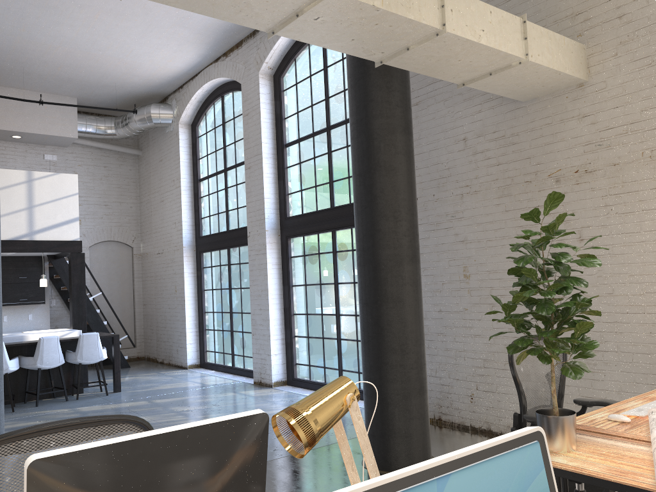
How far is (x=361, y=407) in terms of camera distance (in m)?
6.79

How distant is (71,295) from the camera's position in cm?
922

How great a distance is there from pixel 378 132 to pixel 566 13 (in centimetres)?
189

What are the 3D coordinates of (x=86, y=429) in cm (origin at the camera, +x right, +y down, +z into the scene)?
(-80, 58, 187)

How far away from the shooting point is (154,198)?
39.5 feet

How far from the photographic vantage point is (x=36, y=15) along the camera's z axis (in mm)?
7914

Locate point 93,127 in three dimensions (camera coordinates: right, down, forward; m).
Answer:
(-4.81, -2.60, 11.63)

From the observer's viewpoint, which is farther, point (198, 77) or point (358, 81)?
point (198, 77)

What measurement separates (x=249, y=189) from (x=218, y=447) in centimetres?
788

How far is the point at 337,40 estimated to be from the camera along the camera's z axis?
3.57 m

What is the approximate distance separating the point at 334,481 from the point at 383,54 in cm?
310

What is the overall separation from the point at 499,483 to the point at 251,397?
23.3ft

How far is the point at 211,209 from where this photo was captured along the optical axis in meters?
10.6

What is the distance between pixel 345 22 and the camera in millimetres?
3313

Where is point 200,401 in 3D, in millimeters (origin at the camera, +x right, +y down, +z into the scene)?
(-1711, 1962, 7606)

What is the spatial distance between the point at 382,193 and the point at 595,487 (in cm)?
258

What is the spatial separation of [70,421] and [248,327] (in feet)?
25.4

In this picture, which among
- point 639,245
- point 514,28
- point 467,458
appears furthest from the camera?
point 639,245

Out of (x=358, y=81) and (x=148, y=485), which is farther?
(x=358, y=81)

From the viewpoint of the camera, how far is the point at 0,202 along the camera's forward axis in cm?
868

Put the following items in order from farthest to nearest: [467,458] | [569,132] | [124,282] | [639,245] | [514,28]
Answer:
[124,282]
[569,132]
[639,245]
[514,28]
[467,458]

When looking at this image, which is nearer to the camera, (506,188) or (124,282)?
(506,188)

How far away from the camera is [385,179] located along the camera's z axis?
451 cm
